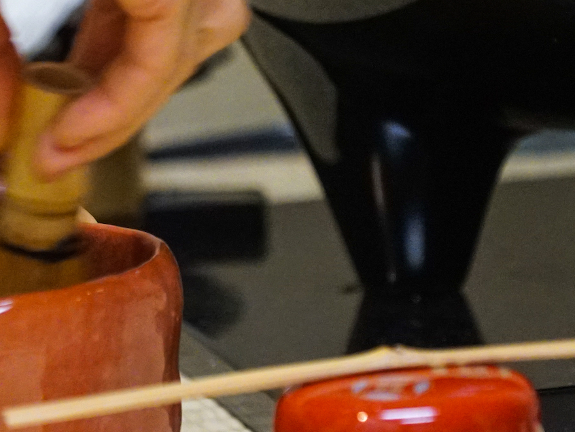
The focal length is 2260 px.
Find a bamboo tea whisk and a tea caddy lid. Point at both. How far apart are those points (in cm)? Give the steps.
Bamboo tea whisk: at (30, 201), depth: about 64.2 cm
Tea caddy lid: at (410, 428), depth: about 54.7 cm
Offset in the image plane: about 11.2 cm
Depth offset = 64.2 - 54.7 = 9.5 cm
Distance = sqrt(offset in the image plane^2 + depth offset^2) = sqrt(11.2^2 + 9.5^2) = 14.7 cm
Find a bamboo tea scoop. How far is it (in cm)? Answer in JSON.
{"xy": [363, 366], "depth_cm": 57.2}
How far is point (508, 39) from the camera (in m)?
0.79
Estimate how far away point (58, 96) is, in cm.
62.6
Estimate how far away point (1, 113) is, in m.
0.66
